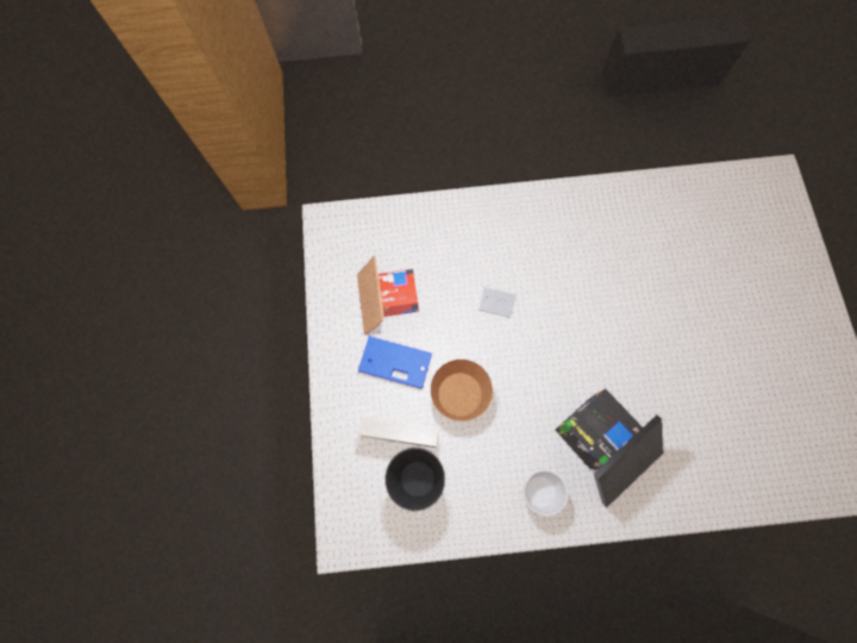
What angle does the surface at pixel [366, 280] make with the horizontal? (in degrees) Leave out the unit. 60
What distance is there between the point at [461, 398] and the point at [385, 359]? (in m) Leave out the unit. 0.157
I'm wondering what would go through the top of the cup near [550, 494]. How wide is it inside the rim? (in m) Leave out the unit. 0.069
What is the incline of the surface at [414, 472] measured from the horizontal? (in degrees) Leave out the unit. 0
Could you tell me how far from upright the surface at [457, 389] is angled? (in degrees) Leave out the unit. 90
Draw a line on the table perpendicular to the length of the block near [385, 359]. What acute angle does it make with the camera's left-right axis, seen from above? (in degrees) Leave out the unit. 70
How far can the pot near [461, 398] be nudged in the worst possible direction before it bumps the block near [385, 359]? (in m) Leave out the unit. 0.023
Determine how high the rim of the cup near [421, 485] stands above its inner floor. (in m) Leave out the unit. 0.095
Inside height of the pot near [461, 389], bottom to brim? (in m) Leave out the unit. 0.057
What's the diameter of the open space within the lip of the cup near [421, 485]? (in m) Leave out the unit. 0.093
